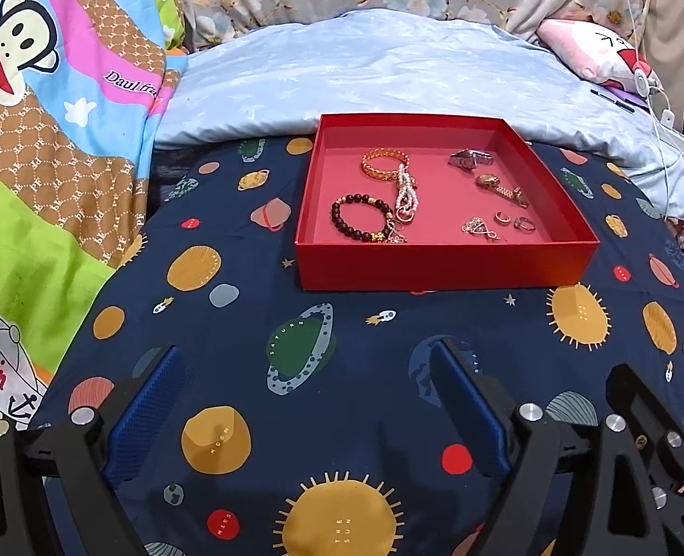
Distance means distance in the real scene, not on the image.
(1) Let me check the distance from pixel (186, 6) to pixel (179, 255).
Solution: 99.3 centimetres.
(2) How far is it from pixel (405, 432) over to pixel (114, 124)?
Solution: 53.5 centimetres.
(3) Pixel (51, 177) is how far from pixel (235, 169)?
Solution: 24.8 centimetres.
(4) Say the depth of pixel (114, 124).
Solution: 38.5 centimetres.
